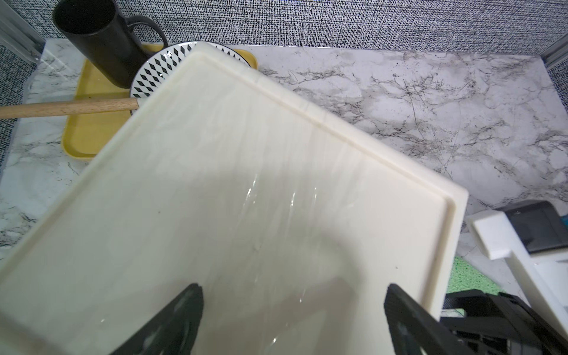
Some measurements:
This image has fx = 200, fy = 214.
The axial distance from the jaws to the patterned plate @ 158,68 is 12.5 inches.
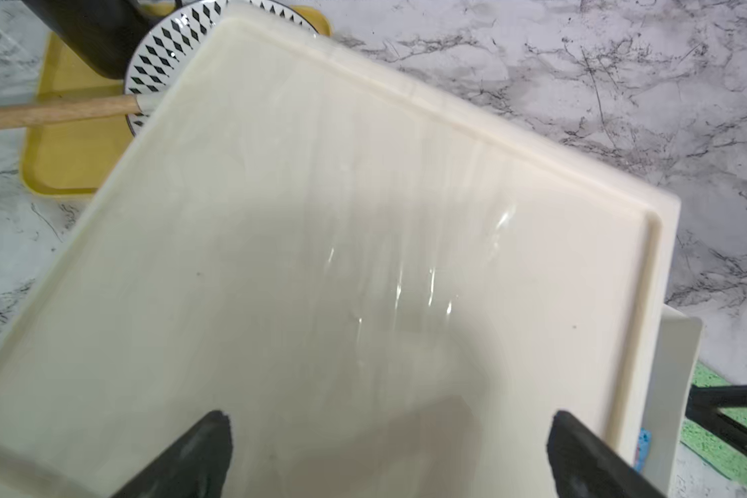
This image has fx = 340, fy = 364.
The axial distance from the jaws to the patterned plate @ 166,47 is 12.9 inches.
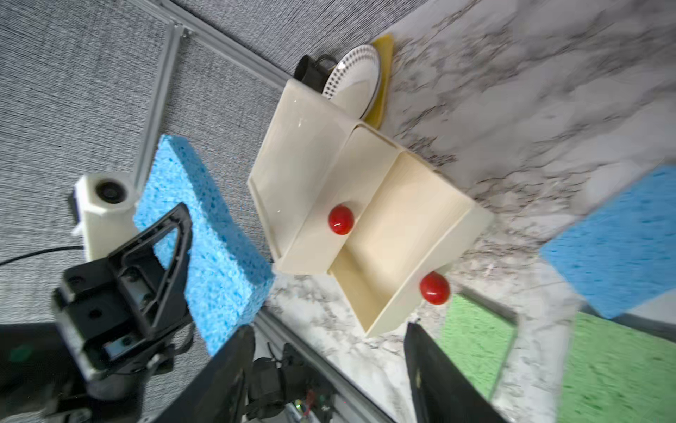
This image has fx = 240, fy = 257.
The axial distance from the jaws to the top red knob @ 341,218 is 6.5 inches.
